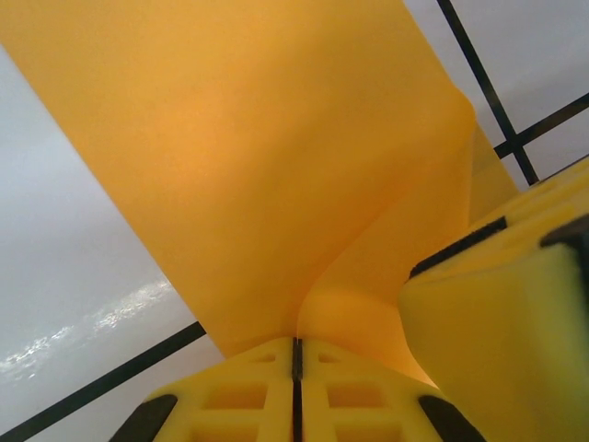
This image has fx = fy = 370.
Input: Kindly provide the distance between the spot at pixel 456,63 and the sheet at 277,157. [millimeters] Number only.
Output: 60
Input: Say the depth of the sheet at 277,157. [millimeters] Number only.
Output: 96
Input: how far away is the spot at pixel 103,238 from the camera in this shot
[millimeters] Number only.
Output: 88
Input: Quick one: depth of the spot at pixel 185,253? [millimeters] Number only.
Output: 91
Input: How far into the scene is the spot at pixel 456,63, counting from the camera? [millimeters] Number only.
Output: 105
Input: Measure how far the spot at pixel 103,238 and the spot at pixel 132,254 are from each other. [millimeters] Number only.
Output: 8
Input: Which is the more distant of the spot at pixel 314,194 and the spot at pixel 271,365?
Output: spot at pixel 314,194
